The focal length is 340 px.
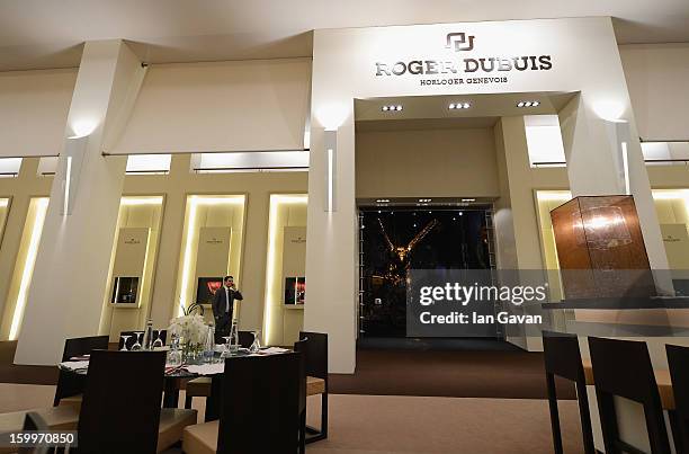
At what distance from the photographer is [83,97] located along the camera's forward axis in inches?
221

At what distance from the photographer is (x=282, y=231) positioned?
820 centimetres

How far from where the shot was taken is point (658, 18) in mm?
5246

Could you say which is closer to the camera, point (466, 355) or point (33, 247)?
point (466, 355)

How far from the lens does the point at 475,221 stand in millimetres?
8492

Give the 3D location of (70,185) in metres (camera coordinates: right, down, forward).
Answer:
(-4.12, -0.63, 5.18)

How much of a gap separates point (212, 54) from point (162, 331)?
4912 mm

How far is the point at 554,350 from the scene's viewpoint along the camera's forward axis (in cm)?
228

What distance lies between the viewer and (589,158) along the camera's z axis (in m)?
4.84

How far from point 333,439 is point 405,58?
5196 mm

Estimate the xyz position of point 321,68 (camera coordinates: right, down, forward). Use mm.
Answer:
(-364, -2501, 5430)

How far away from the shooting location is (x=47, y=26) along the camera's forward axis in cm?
562

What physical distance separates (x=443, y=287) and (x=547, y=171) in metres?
5.05

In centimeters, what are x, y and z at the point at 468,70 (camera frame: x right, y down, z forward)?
(190, -239, 526)

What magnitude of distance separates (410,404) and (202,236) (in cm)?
623

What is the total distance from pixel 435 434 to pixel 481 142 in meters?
7.09

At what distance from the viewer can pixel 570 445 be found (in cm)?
263

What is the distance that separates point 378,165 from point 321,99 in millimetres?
3261

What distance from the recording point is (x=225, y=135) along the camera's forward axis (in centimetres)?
576

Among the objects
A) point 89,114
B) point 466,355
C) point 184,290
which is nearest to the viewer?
point 89,114

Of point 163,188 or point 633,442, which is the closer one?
point 633,442

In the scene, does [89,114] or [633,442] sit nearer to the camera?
[633,442]

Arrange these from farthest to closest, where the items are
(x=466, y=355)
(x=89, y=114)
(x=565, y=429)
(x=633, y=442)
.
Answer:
(x=466, y=355)
(x=89, y=114)
(x=565, y=429)
(x=633, y=442)
